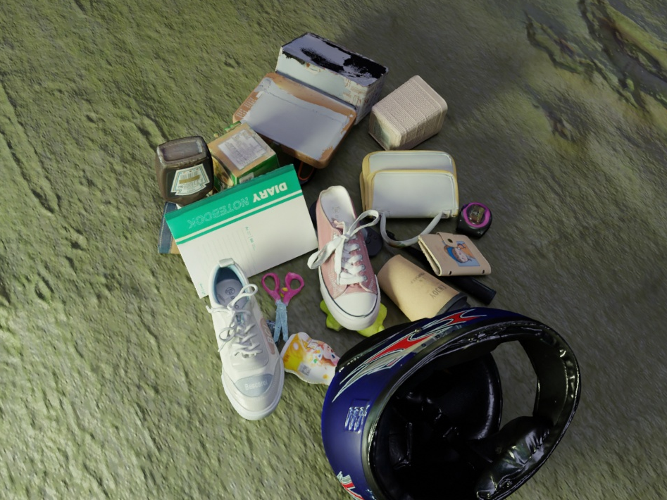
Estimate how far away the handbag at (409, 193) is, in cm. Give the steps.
Opposite edges: (360, 197), (459, 197)
Physical size parallel to the image plane: about 16.5 cm
Apparent size = 459 - 360 = 99 px
Focal length: about 650 px
Depth = focal length * physical size / apparent size = 650 * 16.5 / 99 = 108.3 cm
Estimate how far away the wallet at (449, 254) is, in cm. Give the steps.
Opposite edges: (419, 236), (490, 273)
Physical size parallel to the image plane: about 13.0 cm
Apparent size = sqrt((490 - 419)^2 + (273 - 236)^2) = 80 px
Depth = focal length * physical size / apparent size = 650 * 13.0 / 80 = 105.6 cm
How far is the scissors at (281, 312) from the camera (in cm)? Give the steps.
Opposite edges: (272, 272), (285, 341)
Physical size parallel to the image plane: about 10.9 cm
Apparent size = sqrt((285 - 272)^2 + (341 - 272)^2) = 70 px
Depth = focal length * physical size / apparent size = 650 * 10.9 / 70 = 101.2 cm
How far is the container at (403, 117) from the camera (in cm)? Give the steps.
Opposite edges: (375, 140), (439, 94)
Physical size parallel to the image plane: about 14.1 cm
Apparent size = sqrt((439 - 375)^2 + (140 - 94)^2) = 79 px
Depth = focal length * physical size / apparent size = 650 * 14.1 / 79 = 116.0 cm
